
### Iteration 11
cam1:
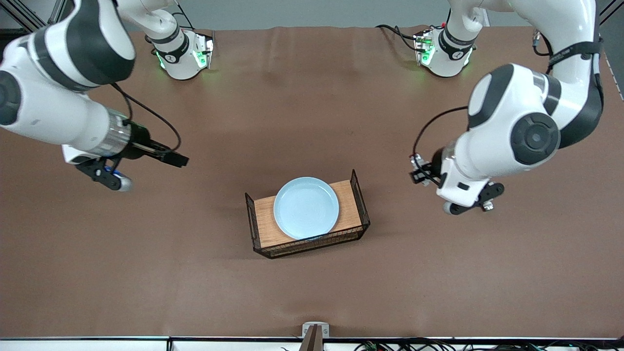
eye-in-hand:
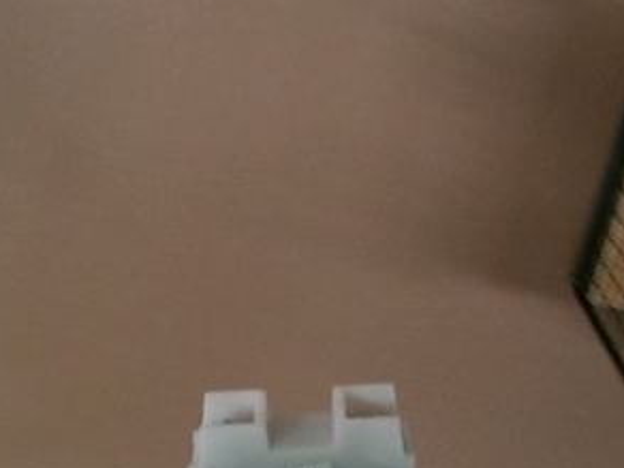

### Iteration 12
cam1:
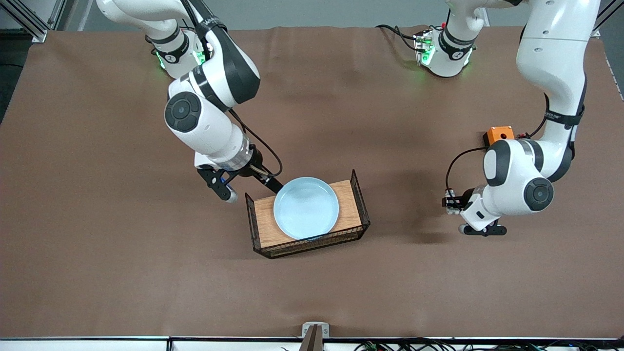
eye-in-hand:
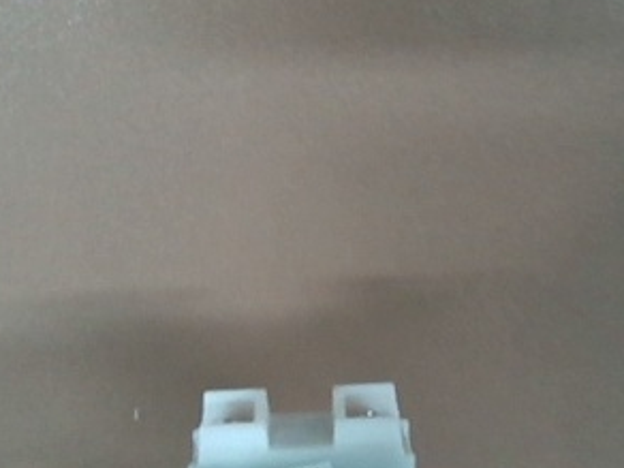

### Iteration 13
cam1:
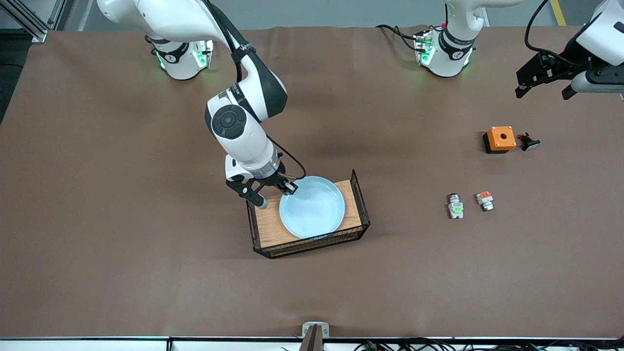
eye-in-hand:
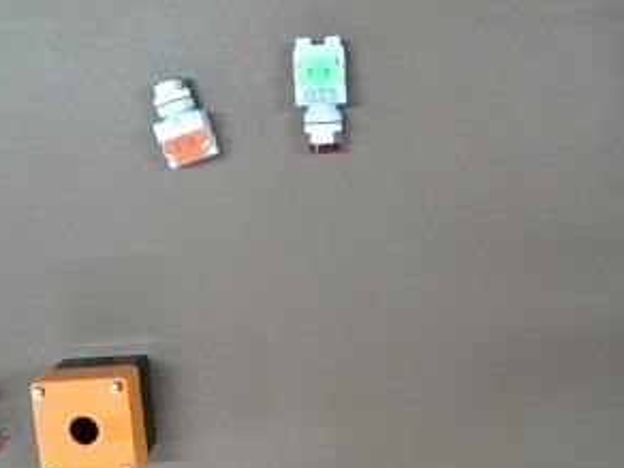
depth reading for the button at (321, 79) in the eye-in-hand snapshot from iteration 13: 60 cm
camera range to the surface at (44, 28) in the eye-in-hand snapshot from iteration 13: 64 cm
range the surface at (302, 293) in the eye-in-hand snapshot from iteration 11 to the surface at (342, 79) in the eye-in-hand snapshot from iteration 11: 13 cm
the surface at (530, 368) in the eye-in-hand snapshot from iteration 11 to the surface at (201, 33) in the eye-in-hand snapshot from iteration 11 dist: 27 cm
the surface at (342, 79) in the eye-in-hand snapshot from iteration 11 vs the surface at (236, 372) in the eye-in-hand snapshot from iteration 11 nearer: the surface at (342, 79) in the eye-in-hand snapshot from iteration 11
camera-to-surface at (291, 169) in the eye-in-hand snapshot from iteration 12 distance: 19 cm
